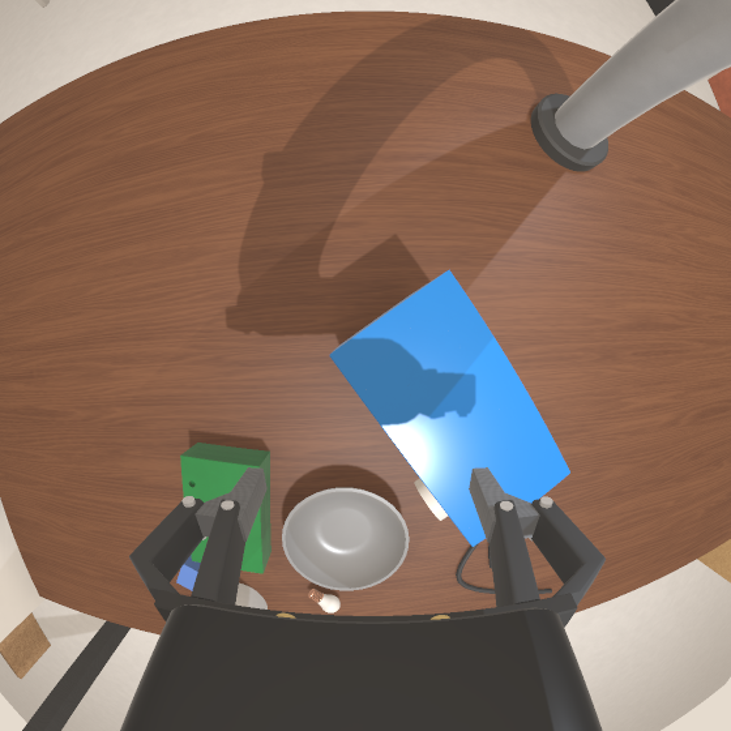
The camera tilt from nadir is 6°.
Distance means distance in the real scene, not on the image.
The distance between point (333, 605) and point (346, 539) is 7.8 cm.
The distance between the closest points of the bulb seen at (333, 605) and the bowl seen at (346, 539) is 3.0 cm.
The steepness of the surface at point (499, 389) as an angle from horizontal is 0°.
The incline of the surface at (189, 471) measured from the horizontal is 0°.
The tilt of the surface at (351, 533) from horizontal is 0°.
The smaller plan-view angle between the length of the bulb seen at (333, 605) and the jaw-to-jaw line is 40°.
